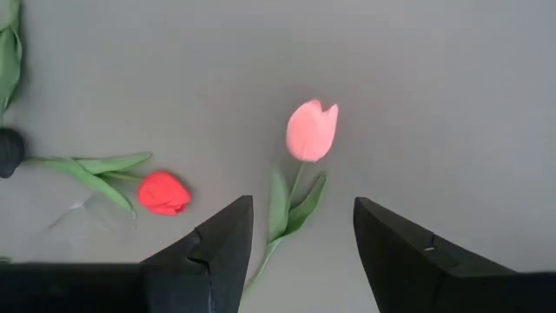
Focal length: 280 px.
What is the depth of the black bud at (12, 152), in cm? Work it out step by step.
Actual size ≈ 4.2 cm
Edge pixels: (12, 129), (12, 175)
Size in the image = 175 − 129 = 46 px
Distance = focal length × actual size / size in the image = 280 × 4.2 / 46 = 25.6 cm
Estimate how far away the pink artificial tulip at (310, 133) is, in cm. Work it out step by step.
Actual size ≈ 4.5 cm
Edge pixels: (306, 160), (315, 100)
Size in the image = √((315 − 306)² + (160 − 100)²) = 61 px
Distance = focal length × actual size / size in the image = 280 × 4.5 / 61 = 20.7 cm
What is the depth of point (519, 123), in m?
0.203
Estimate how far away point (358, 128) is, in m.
0.224
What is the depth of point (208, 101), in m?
0.228
